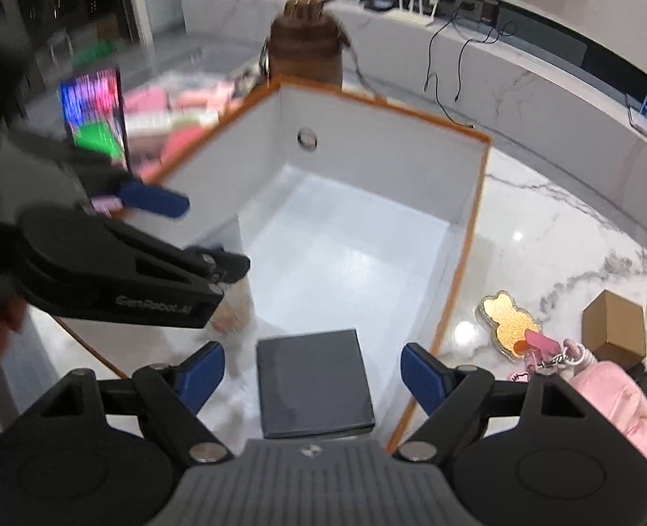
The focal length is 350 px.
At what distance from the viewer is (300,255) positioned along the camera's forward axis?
333 millimetres

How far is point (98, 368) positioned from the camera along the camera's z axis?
25.5 centimetres

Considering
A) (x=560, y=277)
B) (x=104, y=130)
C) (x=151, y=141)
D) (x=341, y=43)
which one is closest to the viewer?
(x=104, y=130)

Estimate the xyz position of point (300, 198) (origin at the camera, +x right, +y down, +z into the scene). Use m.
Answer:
(-0.024, -0.068, 0.377)

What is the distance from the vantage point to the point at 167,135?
37.5 centimetres

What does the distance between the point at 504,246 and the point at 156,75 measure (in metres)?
1.913

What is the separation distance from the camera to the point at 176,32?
81.48 inches

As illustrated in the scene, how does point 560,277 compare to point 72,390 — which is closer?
point 72,390

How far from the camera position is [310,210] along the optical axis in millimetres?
367

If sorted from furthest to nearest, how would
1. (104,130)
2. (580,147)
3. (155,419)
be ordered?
1. (580,147)
2. (104,130)
3. (155,419)

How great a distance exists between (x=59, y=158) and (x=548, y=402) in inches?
8.71

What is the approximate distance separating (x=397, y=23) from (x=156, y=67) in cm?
135.0

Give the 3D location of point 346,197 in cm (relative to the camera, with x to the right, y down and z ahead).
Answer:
(2.5, -6.9, 37.8)

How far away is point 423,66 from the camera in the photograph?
1236mm

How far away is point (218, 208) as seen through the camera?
12.67 inches

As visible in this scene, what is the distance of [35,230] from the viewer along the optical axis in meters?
0.087

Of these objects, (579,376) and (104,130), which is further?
(104,130)

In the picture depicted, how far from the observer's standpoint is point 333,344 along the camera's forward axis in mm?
245

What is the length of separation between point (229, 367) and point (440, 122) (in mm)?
267

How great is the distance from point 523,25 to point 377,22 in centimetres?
62.3

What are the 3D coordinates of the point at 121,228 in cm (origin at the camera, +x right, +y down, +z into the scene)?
(-8.3, -1.4, 13.0)

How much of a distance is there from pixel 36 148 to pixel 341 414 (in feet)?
0.779
